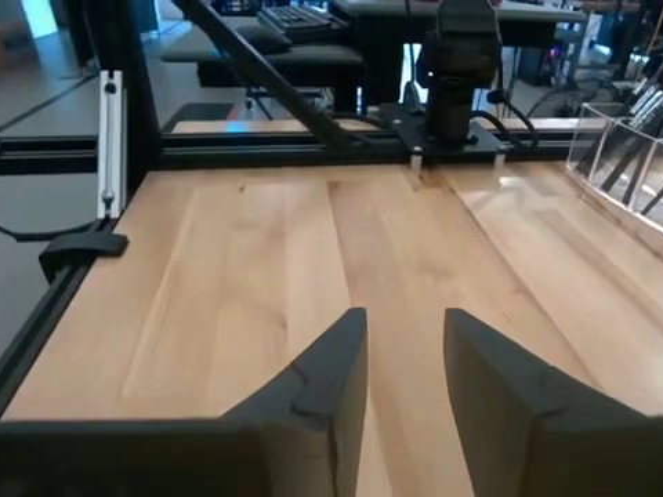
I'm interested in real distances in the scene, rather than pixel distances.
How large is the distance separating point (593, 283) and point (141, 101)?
18.31 inches

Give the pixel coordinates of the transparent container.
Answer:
(647, 164)

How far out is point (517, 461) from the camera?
6.5 cm

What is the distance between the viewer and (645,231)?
0.411 meters

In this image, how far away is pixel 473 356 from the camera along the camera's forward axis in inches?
3.22

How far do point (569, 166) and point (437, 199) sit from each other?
205mm

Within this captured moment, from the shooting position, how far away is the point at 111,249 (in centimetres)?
37.4

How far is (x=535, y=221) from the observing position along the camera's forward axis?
1.396ft

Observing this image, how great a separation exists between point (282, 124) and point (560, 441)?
59.2 centimetres

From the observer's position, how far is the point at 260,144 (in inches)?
22.01

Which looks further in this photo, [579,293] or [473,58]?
[473,58]

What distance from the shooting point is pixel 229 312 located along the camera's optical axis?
0.317m

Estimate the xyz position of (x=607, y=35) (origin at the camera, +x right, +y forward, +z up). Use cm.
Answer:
(271.7, 418.1, 210.7)

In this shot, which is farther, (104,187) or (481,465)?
(104,187)

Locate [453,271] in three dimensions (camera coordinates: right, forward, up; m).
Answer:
(0.100, 0.357, -0.018)

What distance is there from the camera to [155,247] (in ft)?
1.266

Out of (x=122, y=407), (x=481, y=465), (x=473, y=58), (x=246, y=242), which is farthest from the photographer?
(x=473, y=58)

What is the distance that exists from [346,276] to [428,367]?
0.348 feet
